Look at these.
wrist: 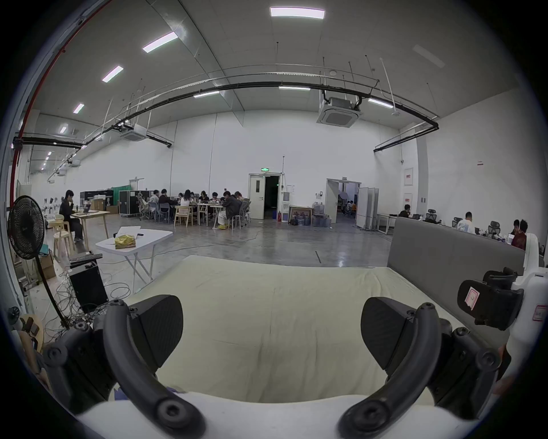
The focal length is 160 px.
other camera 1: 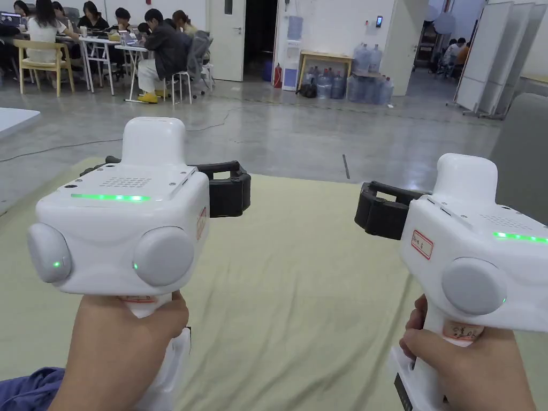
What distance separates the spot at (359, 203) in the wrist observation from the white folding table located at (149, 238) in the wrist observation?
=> 7.47 meters
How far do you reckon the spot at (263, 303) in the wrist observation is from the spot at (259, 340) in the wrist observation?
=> 0.27 meters
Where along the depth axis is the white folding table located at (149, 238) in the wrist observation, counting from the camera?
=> 1.01 meters
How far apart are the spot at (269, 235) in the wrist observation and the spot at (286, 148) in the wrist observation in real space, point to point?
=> 4.33 meters
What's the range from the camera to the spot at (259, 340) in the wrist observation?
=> 0.56 meters
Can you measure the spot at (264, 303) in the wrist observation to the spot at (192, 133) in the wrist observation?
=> 8.78 meters
